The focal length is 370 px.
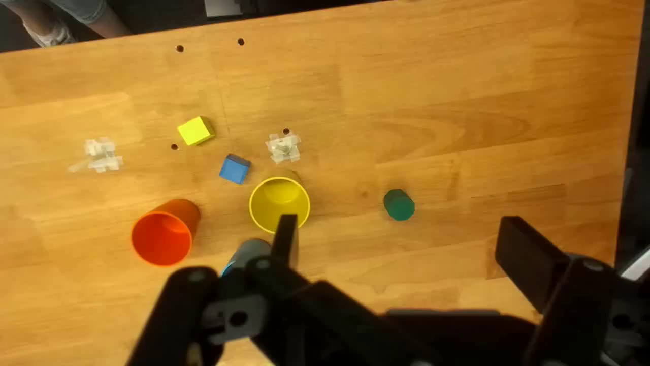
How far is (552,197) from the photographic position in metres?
0.592

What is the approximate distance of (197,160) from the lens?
1.765 feet

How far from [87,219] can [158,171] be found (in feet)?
0.434

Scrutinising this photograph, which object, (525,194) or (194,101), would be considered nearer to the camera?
(194,101)

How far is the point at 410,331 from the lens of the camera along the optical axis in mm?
87

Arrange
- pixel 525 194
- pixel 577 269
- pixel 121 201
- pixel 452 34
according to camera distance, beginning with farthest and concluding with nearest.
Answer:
pixel 525 194 → pixel 121 201 → pixel 452 34 → pixel 577 269

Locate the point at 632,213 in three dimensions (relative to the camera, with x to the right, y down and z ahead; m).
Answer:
(1.114, 0.105, 1.355)

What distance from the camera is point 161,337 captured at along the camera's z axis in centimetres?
8.4

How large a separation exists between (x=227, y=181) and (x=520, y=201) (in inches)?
17.98

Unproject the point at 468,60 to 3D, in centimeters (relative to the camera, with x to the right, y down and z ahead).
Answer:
(20.0, -17.4, 52.2)

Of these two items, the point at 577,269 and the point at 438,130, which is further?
the point at 438,130

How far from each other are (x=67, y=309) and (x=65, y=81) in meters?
0.355

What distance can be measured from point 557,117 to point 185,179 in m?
0.557

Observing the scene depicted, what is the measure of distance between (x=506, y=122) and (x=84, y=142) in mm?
606

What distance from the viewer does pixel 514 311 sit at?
0.650 meters

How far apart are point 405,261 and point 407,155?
0.178 meters

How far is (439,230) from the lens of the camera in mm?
596

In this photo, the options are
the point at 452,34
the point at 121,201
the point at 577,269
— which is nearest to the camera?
the point at 577,269

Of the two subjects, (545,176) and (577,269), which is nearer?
(577,269)

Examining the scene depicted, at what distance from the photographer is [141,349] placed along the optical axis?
3.21 inches

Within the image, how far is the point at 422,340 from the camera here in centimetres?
8.4

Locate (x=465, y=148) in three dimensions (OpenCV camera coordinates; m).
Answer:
(0.210, -0.055, 0.559)

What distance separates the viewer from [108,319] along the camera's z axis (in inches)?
23.75
